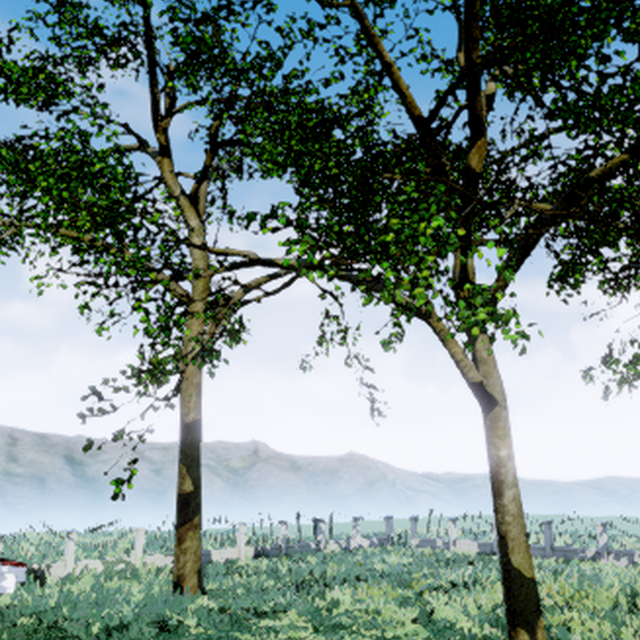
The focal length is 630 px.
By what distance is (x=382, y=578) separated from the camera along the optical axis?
2897 centimetres

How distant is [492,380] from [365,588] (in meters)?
13.2

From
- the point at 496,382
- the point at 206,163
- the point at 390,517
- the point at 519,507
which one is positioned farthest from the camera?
the point at 390,517

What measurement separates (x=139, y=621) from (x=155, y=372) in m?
14.6

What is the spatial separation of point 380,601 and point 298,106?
779 inches

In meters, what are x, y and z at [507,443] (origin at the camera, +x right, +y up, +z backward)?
(4.29, -2.75, -14.08)

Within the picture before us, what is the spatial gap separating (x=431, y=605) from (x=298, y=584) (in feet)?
22.6

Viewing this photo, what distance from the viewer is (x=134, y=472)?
1338cm

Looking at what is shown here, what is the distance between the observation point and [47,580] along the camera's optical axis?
2852 cm

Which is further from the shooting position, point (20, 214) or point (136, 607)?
point (20, 214)

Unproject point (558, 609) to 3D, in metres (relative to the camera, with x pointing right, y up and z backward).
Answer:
(7.39, -8.82, -19.29)

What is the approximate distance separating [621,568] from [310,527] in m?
49.5

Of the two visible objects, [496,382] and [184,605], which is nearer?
[496,382]

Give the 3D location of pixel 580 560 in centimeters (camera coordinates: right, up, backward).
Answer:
(1394, -1270, -3323)

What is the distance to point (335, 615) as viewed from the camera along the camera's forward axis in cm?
2173

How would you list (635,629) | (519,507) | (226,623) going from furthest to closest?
1. (226,623)
2. (635,629)
3. (519,507)

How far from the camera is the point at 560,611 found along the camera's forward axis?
20457 millimetres

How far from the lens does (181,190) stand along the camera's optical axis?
28673 mm

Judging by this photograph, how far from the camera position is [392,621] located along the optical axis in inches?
791

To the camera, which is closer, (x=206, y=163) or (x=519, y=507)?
(x=519, y=507)

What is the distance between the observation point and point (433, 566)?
3282 centimetres

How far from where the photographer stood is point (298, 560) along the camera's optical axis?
117 ft

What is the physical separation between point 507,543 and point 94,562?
23871mm
